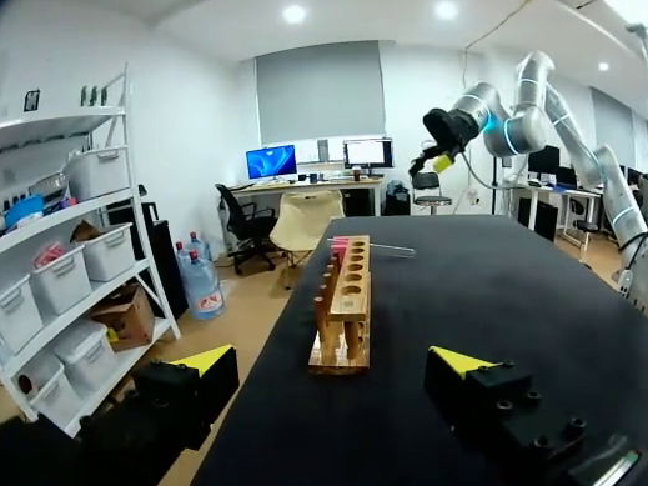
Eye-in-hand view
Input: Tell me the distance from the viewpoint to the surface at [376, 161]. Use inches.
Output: 109.1 inches
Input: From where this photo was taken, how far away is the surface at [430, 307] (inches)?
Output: 14.8 inches
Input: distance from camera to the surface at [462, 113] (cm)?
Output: 51.8 centimetres
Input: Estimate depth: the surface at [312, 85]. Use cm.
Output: 275.3 centimetres
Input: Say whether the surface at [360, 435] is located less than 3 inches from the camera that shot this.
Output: no
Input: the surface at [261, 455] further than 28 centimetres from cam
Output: no
